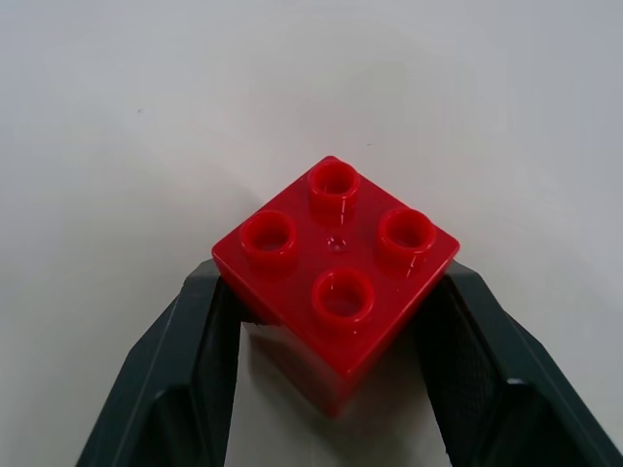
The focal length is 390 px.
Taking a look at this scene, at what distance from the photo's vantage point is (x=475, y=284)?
0.074 metres

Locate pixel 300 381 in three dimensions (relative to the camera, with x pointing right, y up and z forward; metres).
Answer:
(-0.001, -0.033, 0.084)

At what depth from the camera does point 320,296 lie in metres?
0.066

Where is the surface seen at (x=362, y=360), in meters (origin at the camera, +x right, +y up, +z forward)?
(0.009, -0.021, 0.063)

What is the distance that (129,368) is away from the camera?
0.061m

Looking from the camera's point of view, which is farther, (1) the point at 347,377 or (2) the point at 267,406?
(2) the point at 267,406

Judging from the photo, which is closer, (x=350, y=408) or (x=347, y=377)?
(x=347, y=377)

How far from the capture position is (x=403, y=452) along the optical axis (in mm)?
84

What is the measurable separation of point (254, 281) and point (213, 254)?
1.0 centimetres

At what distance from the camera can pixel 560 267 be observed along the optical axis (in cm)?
10.7

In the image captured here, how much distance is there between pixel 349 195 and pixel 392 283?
0.019 metres

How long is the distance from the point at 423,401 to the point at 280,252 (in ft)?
0.170

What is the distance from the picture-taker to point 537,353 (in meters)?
0.061

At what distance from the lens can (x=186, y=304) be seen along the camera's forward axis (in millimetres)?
69

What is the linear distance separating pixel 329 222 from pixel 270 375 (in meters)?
0.043

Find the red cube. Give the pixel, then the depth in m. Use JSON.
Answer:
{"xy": [335, 272], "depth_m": 0.067}

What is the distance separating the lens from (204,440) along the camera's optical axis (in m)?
0.062
